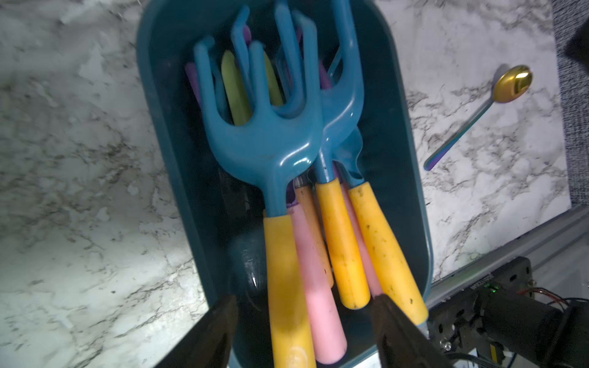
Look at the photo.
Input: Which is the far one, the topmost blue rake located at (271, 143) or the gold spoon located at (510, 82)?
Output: the gold spoon
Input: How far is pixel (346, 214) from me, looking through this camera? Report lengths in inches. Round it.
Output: 6 in
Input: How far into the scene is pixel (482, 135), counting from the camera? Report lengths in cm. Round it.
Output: 28 cm
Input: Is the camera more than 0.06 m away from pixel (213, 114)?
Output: yes
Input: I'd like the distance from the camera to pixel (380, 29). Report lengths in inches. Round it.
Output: 6 in
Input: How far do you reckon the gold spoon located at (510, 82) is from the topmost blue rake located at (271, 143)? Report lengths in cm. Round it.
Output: 34 cm
